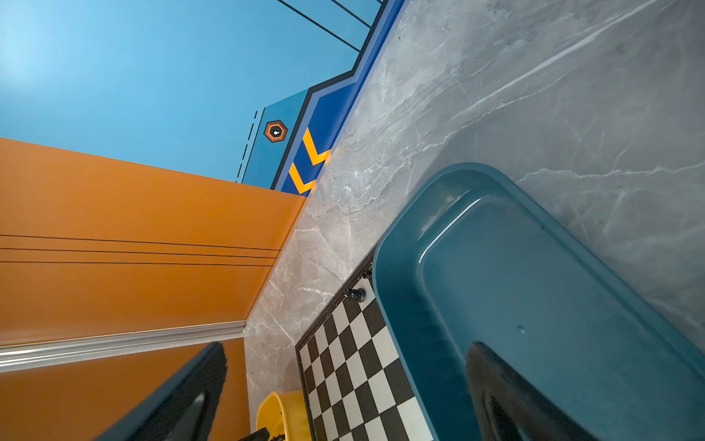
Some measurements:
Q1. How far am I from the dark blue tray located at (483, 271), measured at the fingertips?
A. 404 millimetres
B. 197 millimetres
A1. B. 197 millimetres

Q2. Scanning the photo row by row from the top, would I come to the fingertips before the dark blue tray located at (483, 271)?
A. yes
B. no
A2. B. no

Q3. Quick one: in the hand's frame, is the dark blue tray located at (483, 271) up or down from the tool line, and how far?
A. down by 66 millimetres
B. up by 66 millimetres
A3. A. down by 66 millimetres

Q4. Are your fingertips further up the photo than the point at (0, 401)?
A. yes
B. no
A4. A. yes

